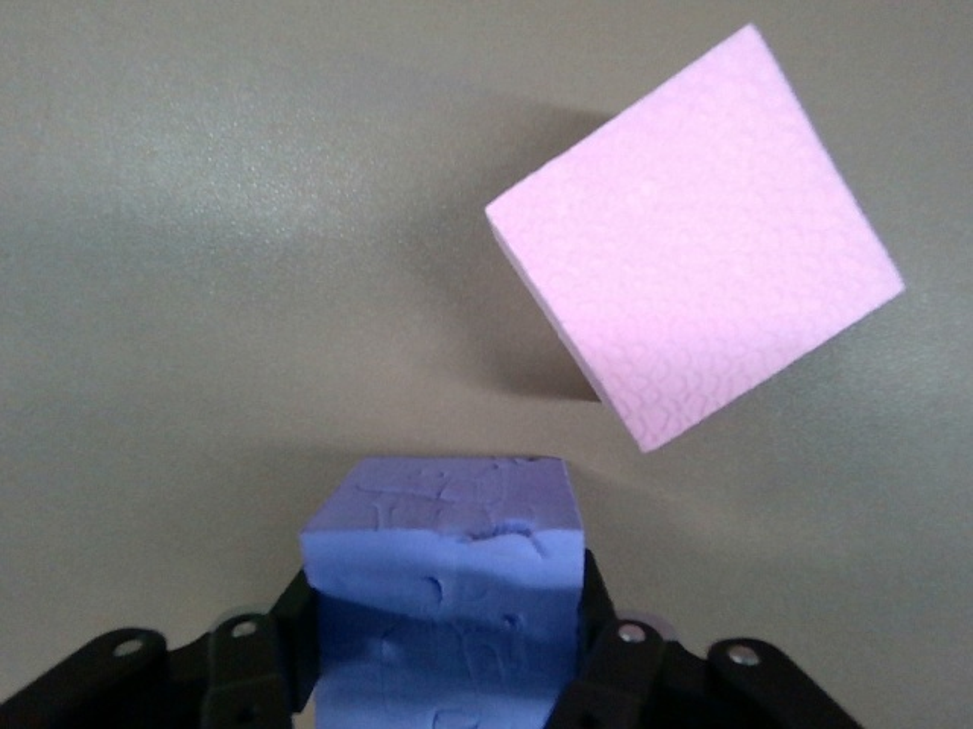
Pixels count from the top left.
### Jaw opening for the pink block seen at x=694, y=246?
6.0 cm

### how far away is the purple block seen at x=444, y=562 from the camera in this shot
12.7 cm

